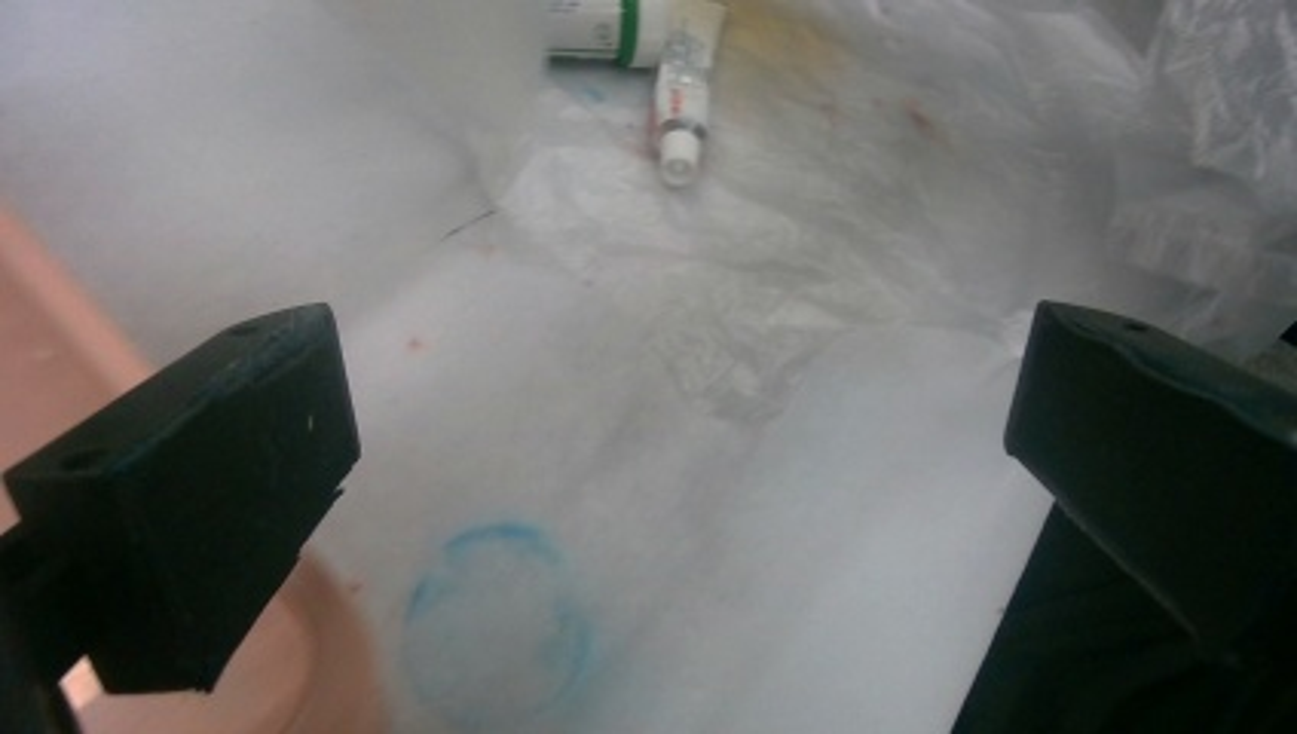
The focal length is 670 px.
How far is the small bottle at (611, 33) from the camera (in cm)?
27.7
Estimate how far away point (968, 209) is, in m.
0.28
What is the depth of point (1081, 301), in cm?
26.0
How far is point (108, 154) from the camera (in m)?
0.22
